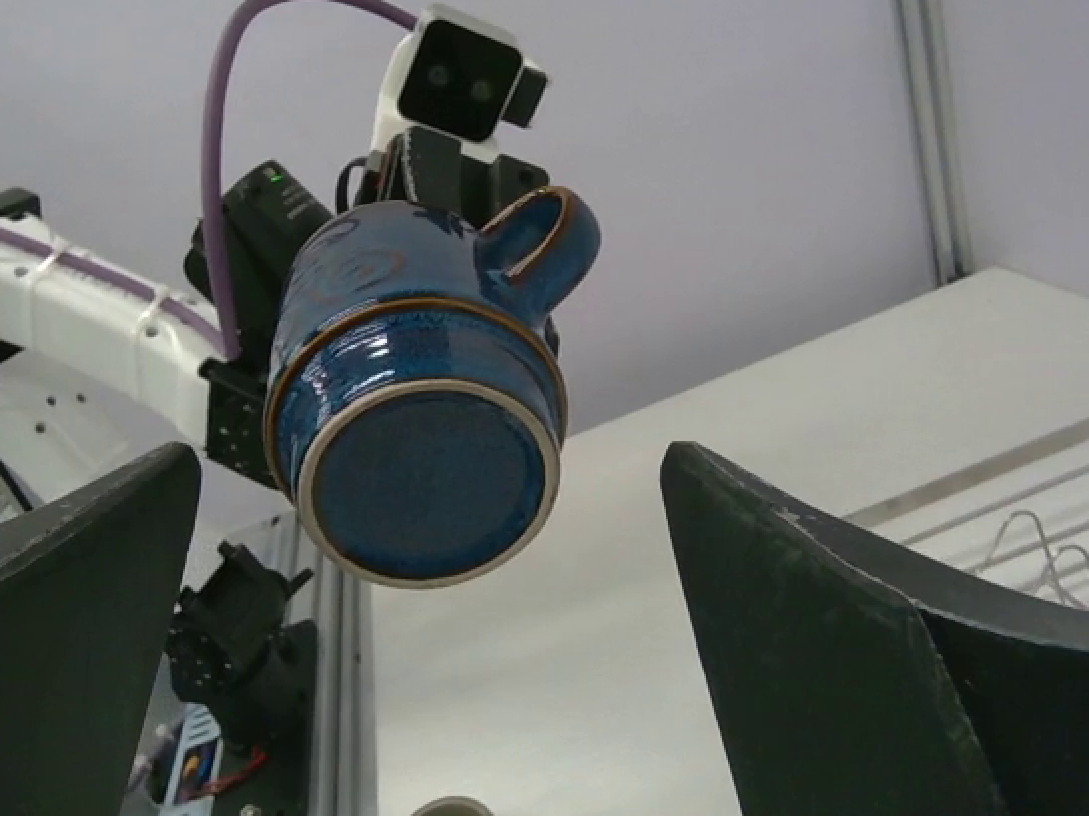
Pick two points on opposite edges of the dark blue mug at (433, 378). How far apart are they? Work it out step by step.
Real size ≈ 6.0 cm
Edges: (274, 351), (565, 401)
Size in the image = √((565 − 274)² + (401 − 351)²) = 295 px
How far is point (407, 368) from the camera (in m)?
0.138
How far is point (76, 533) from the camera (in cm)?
9.9
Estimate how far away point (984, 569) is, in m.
0.493
